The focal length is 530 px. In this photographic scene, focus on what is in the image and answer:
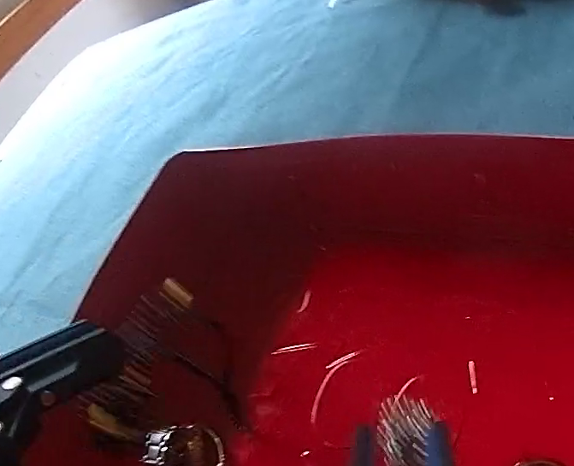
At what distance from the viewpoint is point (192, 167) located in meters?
0.301

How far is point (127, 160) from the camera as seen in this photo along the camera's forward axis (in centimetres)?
48.9

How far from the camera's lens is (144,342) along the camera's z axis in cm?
27.9

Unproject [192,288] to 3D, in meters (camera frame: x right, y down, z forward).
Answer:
(-0.057, 0.032, 0.311)

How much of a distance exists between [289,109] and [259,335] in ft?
0.650

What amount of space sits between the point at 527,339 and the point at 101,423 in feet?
0.700

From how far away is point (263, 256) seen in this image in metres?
0.314

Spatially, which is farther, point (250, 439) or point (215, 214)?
point (215, 214)

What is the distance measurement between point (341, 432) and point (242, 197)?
0.145 meters

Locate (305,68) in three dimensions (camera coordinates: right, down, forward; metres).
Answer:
(0.012, -0.141, 0.438)

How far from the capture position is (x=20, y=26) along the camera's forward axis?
1.444 meters

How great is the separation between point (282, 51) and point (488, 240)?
12.56 inches

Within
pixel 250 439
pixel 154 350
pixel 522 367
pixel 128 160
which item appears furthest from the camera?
pixel 128 160

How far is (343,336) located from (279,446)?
0.205ft

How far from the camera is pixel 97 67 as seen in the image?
77.7cm

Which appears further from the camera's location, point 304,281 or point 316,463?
point 304,281

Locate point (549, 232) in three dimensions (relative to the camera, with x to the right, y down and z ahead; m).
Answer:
(0.118, -0.003, 0.217)

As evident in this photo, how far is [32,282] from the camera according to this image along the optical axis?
0.441 metres

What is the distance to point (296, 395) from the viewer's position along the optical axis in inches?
9.65

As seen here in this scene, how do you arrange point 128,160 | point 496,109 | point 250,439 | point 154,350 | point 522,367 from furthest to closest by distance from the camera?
point 128,160, point 496,109, point 154,350, point 250,439, point 522,367

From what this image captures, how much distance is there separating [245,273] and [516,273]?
6.14 inches

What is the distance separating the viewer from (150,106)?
0.549 m

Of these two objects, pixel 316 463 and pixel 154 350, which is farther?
pixel 154 350
